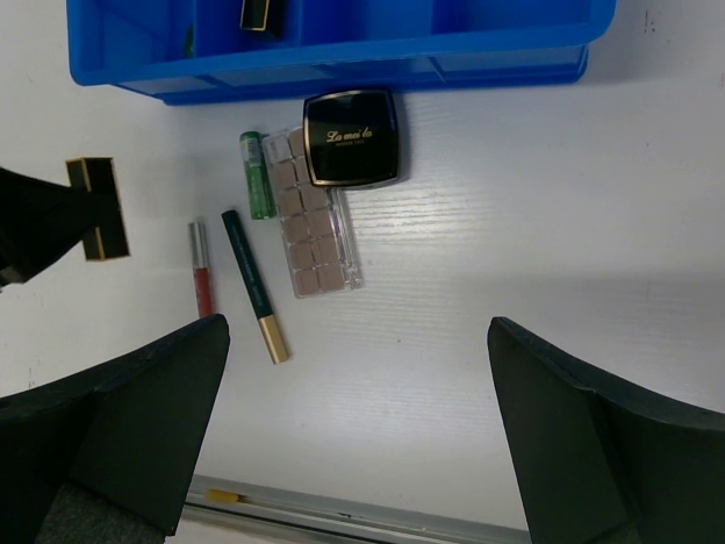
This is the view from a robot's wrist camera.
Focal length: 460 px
(1) distance the spot at pixel 529,100 and the spot at pixel 102,379
Report lengths in mm.
Solution: approximately 289 millimetres
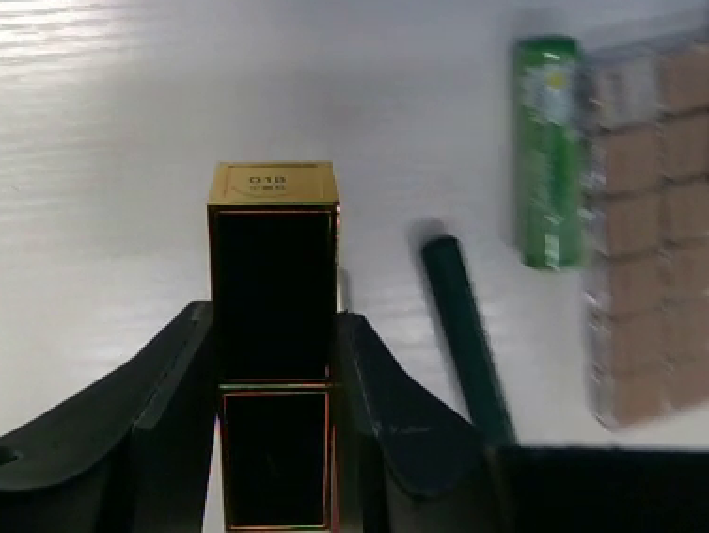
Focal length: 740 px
(2) distance the spot at pixel 324,119 and the spot at pixel 173,296
Report lengths in mm.
Solution: approximately 69 millimetres
